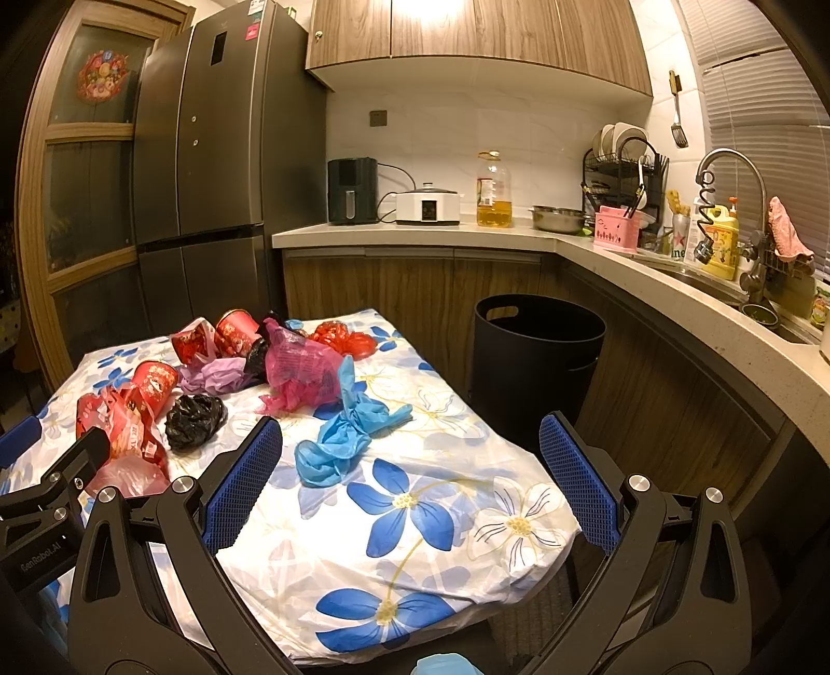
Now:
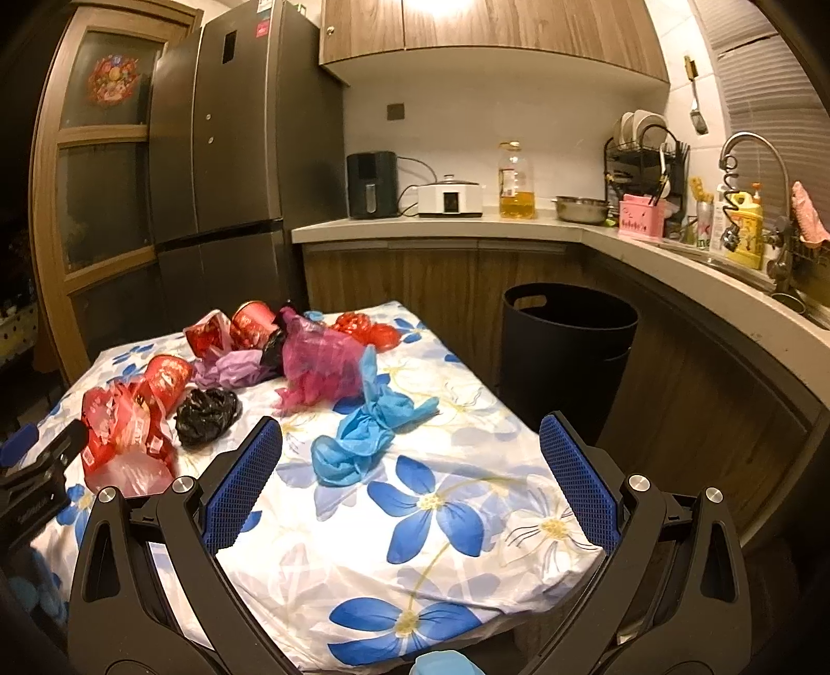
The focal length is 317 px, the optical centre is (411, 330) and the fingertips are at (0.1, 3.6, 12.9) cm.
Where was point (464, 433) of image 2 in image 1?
[435, 438]
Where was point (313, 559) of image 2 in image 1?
[299, 554]
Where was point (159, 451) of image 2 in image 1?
[153, 456]
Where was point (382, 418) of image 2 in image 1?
[360, 424]
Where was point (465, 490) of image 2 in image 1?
[436, 491]
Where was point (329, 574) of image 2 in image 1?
[314, 567]
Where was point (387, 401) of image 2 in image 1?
[364, 408]
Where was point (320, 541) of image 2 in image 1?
[305, 537]
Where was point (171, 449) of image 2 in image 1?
[164, 453]
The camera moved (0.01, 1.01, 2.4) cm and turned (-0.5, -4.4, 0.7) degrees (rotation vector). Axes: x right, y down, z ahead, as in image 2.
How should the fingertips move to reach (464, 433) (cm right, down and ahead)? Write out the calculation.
Same point in image 1: (435, 438)
Lens distortion: small
Corrected for the turn = (435, 438) rotated by (0.5, 4.4, -0.7) degrees = (461, 435)
Shift in x = 461 - 464 = -3 px, too small to triangulate
Depth by eye ≈ 30.6 cm
Right of the camera ≈ 5.4 cm
Down from the camera ≈ 10.5 cm
From the fingertips = (right, down, depth) - fingertips = (5.4, 10.5, 30.6) - (0.1, 3.6, 12.9) = (5.3, 6.9, 17.7) cm
Between the fingers? no
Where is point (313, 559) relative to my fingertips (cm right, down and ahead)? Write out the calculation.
Same point in image 1: (299, 554)
Lens distortion: too large to triangulate
Depth by eye ≈ 18.3 cm
Right of the camera ≈ -7.3 cm
Down from the camera ≈ 17.2 cm
From the fingertips = (right, down, depth) - fingertips = (-7.3, 17.2, 18.3) - (0.1, 3.6, 12.9) = (-7.4, 13.6, 5.4) cm
Between the fingers? no
